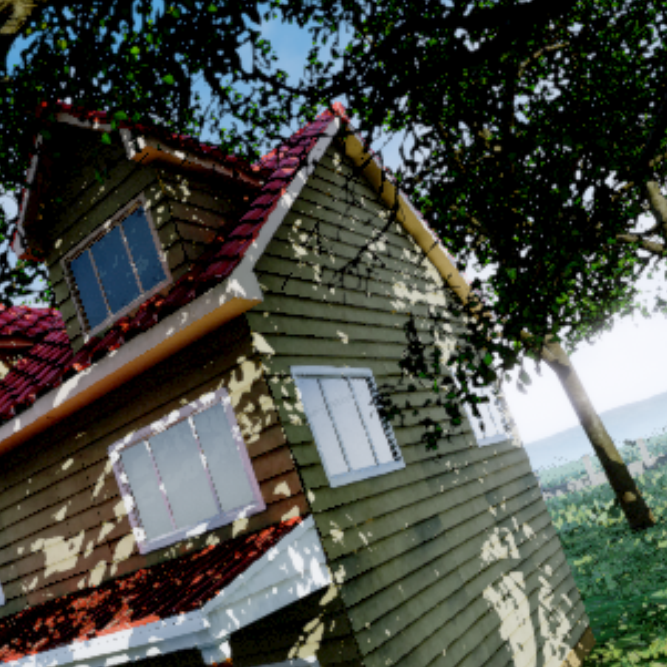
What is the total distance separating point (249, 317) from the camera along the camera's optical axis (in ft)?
24.8

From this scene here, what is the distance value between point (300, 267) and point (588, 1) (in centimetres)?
2228

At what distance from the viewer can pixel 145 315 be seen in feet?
25.2

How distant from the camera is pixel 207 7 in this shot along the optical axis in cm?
578

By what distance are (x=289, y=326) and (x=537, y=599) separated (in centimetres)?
660

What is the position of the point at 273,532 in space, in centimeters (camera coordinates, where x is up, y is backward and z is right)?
(-196, -673, -60)

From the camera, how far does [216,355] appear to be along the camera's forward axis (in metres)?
7.67

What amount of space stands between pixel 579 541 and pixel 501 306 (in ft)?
73.6

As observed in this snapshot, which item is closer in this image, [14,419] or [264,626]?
[264,626]

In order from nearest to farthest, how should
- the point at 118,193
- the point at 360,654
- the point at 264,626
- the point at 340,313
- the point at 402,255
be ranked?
the point at 360,654, the point at 264,626, the point at 118,193, the point at 340,313, the point at 402,255

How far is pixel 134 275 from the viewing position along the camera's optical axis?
27.4ft

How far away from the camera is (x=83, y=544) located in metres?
8.58

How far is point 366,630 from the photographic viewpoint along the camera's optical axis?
6.93 metres

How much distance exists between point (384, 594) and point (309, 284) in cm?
386

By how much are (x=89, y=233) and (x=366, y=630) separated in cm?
562

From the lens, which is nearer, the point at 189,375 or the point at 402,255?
the point at 189,375

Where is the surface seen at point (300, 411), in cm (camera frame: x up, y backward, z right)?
(-86, -764, -38)

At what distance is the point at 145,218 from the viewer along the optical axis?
8.28 m

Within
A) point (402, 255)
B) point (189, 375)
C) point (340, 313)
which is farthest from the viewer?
point (402, 255)

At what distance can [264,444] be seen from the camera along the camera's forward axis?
7310 mm

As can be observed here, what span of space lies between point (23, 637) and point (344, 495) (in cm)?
395

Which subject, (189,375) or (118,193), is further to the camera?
(118,193)

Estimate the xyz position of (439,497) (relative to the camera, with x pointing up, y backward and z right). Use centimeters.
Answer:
(-229, -980, 143)
